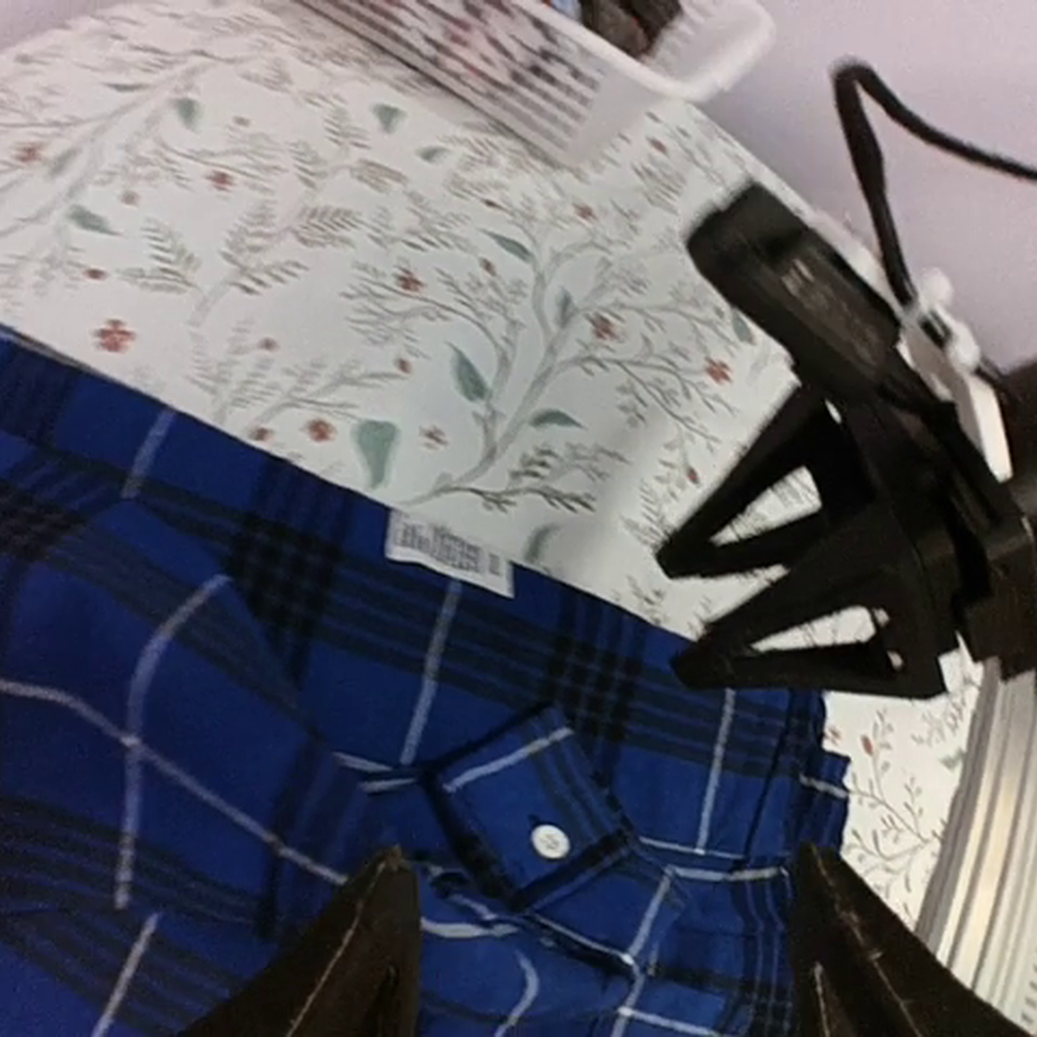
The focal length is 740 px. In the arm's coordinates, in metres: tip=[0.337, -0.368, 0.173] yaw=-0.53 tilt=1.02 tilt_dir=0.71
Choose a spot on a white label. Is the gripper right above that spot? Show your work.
White label: pixel (420, 541)
Where the gripper would land: (374, 864)
Offset right in the image: about 0.002 m
Offset up in the image: about 0.118 m
Image right, in the arm's axes = (cos(yaw), sin(yaw)) = (cos(-0.53), sin(-0.53)) = (0.863, -0.506)
Image up, in the arm's axes = (-sin(yaw), cos(yaw)) = (0.506, 0.863)
Move = offset right * image right + offset up * image up = 0.002 * (0.863, -0.506) + 0.118 * (0.506, 0.863) = (0.061, 0.101) m
Goal = tip + move = (0.337, -0.368) + (0.061, 0.101) = (0.398, -0.267) m
Distance to move = sqrt(0.061^2 + 0.101^2) = 0.118 m
Lined up (within 0.02 m)? 0.118 >= 0.02, so no
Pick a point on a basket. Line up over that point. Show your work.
Basket: pixel (526, 63)
Where the gripper would land: (374, 864)
Offset right in the image: about 0.004 m
Offset up in the image: about 0.392 m
Image right, in the arm's axes = (cos(yaw), sin(yaw)) = (cos(-0.53), sin(-0.53)) = (0.863, -0.506)
Image up, in the arm's axes = (-sin(yaw), cos(yaw)) = (0.506, 0.863)
Move = offset right * image right + offset up * image up = 0.004 * (0.863, -0.506) + 0.392 * (0.506, 0.863) = (0.202, 0.336) m
Goal = tip + move = (0.337, -0.368) + (0.202, 0.336) = (0.539, -0.032) m
Distance to move = sqrt(0.202^2 + 0.336^2) = 0.392 m
Lined up already (within 0.02 m)? 0.392 >= 0.02, so no
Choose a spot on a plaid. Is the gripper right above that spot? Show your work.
Plaid: pixel (193, 701)
Where the gripper would land: (374, 864)
Offset right in the image: about -0.065 m
Offset up in the image: about 0.035 m
Image right, in the arm's axes = (cos(yaw), sin(yaw)) = (cos(-0.53), sin(-0.53)) = (0.863, -0.506)
Image up, in the arm's axes = (-sin(yaw), cos(yaw)) = (0.506, 0.863)
Move = offset right * image right + offset up * image up = -0.065 * (0.863, -0.506) + 0.035 * (0.506, 0.863) = (-0.038, 0.063) m
Goal = tip + move = (0.337, -0.368) + (-0.038, 0.063) = (0.299, -0.305) m
Distance to move = sqrt((-0.038)^2 + 0.063^2) = 0.074 m
Lined up (within 0.02 m)? 0.074 >= 0.02, so no
